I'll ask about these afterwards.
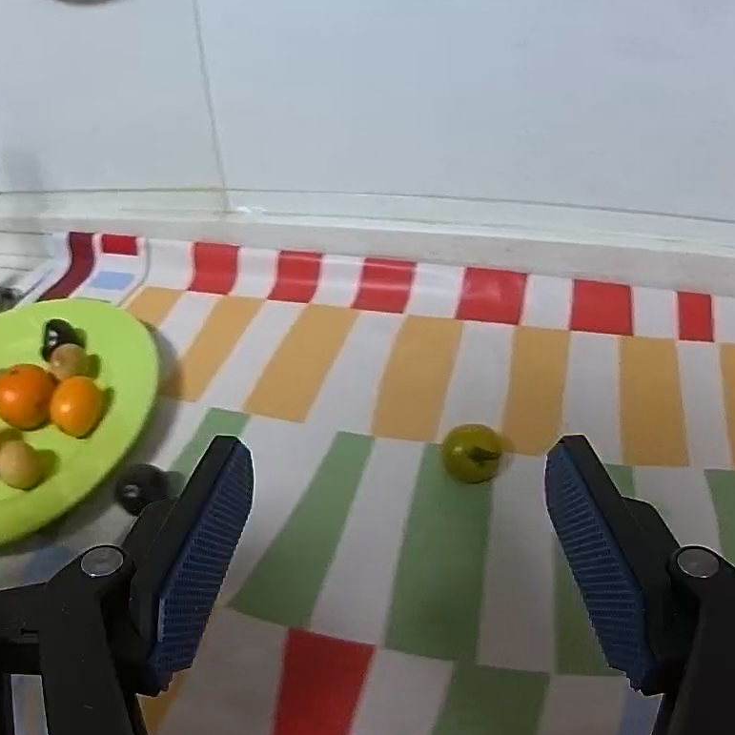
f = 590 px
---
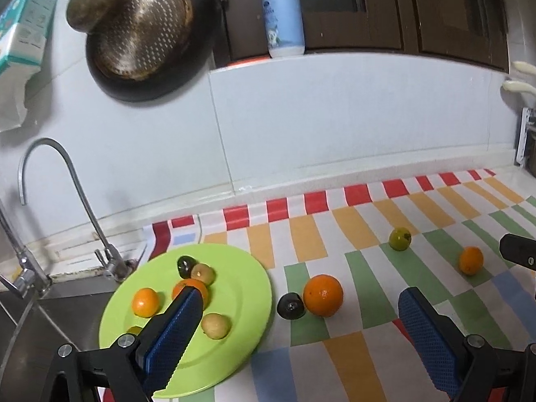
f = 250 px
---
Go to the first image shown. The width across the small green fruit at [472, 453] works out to 3 centimetres.
